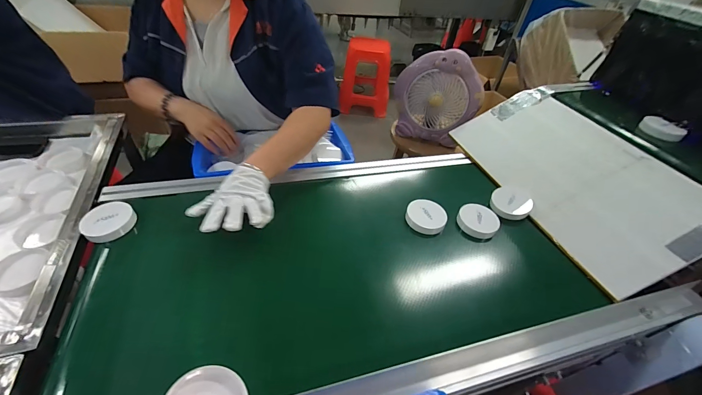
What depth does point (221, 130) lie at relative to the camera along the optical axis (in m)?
0.766

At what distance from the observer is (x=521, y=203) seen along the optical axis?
2.133ft

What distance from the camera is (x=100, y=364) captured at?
0.387 metres

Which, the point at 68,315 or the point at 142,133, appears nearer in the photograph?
the point at 68,315

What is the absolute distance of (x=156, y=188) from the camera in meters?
0.624

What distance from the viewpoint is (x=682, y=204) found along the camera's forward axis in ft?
1.798

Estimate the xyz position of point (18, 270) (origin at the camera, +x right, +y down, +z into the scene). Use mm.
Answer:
(-523, 115, 495)

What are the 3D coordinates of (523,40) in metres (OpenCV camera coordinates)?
(1.171, -1.066, 2.134)

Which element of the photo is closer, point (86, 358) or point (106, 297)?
point (86, 358)

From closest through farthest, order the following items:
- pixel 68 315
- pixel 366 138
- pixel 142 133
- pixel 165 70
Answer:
pixel 68 315, pixel 165 70, pixel 142 133, pixel 366 138

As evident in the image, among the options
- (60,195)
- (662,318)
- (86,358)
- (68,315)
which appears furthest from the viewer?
(60,195)

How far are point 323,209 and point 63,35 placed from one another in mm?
1689

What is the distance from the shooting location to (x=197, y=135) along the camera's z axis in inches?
29.31

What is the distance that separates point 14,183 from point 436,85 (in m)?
1.038

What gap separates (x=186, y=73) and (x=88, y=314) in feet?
1.722

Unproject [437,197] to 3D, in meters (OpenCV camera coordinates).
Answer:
(0.189, -0.001, 0.689)

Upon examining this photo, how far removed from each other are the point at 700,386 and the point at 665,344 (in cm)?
45.1

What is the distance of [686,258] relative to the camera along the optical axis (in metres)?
0.511

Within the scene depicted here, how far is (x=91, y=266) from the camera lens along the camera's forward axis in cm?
49.2

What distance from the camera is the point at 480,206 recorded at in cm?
64.5

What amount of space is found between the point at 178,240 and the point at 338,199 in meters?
0.297

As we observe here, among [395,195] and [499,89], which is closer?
[395,195]

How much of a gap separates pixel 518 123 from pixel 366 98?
184.3cm
